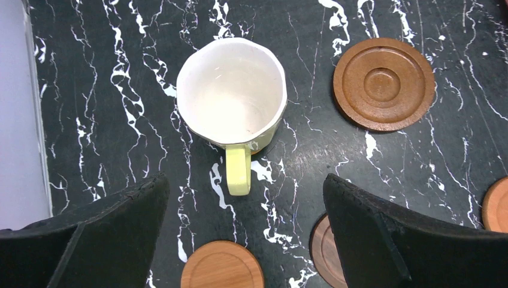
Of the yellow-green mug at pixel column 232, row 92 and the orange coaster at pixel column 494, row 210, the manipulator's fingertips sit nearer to the yellow-green mug.
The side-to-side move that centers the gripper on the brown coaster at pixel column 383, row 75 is 15.6 cm right.
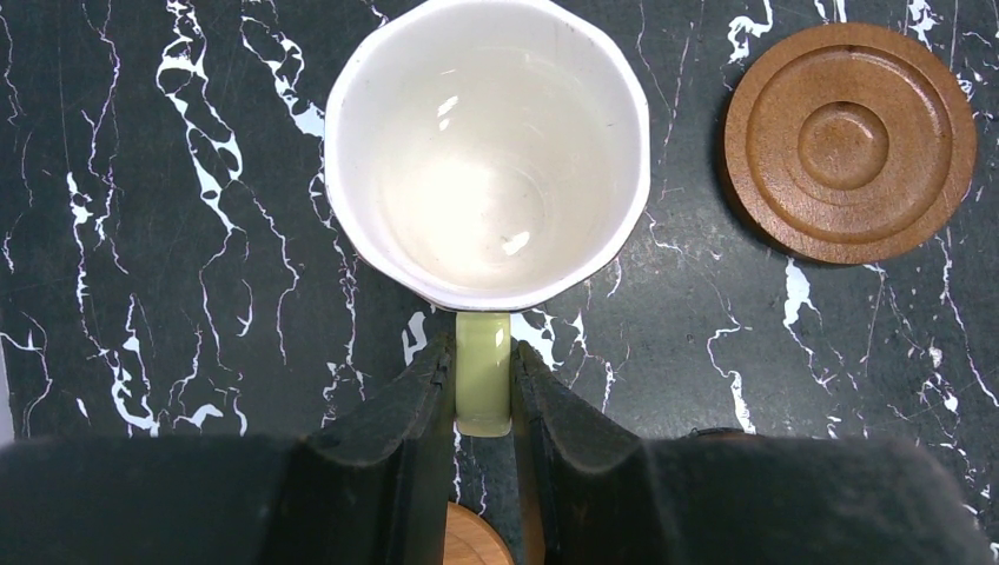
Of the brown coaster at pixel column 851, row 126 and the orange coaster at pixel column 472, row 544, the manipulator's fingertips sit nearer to the orange coaster.
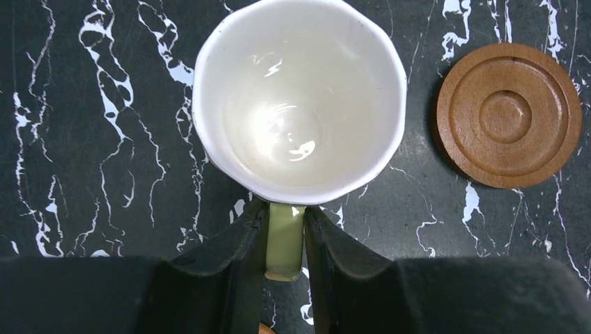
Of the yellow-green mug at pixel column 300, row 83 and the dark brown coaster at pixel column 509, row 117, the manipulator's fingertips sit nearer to the yellow-green mug.
